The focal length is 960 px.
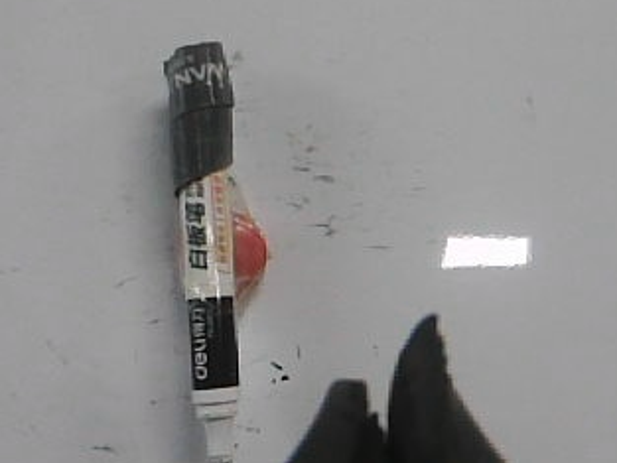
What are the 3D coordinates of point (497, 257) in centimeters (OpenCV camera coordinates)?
(6.4, 0.9, 32.3)

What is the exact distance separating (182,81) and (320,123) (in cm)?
5.1

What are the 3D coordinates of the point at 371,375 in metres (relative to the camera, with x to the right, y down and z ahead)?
(0.021, 0.048, 0.323)

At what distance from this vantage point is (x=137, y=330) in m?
0.328

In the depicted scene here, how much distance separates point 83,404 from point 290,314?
0.242 feet

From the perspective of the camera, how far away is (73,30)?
339mm

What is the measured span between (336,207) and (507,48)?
3.19 inches

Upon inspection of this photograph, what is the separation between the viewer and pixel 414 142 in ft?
1.076

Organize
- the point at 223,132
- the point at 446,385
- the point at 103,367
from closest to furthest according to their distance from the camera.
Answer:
the point at 446,385, the point at 223,132, the point at 103,367

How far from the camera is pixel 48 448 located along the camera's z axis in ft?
1.075

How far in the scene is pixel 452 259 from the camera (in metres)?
0.324

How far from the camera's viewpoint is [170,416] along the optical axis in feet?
1.069

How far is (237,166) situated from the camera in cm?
33.1

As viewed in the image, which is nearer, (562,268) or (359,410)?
(359,410)

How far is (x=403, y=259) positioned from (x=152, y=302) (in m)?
0.085

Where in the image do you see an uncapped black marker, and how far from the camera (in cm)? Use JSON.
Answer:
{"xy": [207, 261], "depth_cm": 29.6}

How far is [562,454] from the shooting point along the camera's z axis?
1.046 ft
